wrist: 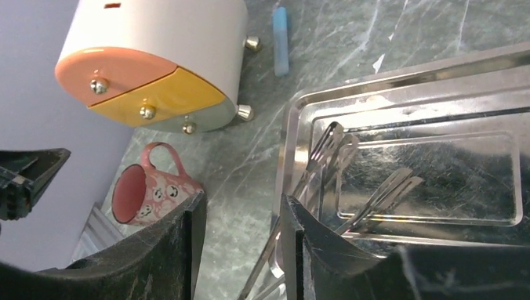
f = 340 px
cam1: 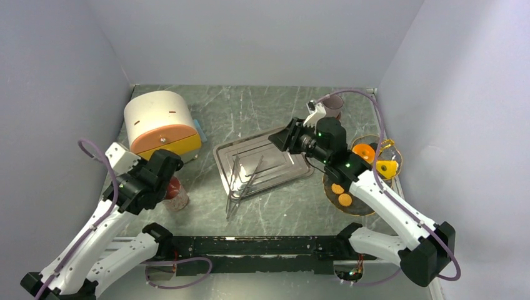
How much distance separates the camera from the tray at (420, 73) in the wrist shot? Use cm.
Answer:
39.1 cm
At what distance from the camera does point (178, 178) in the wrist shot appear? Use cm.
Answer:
52.4 cm
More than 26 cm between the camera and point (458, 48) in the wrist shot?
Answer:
Yes
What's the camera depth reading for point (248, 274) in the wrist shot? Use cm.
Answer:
45.9 cm
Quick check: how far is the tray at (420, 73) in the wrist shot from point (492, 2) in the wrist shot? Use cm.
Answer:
10.1 cm
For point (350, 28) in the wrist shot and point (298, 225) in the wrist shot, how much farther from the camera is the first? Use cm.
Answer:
37.5 cm
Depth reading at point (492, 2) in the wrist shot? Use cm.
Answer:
37.1 cm
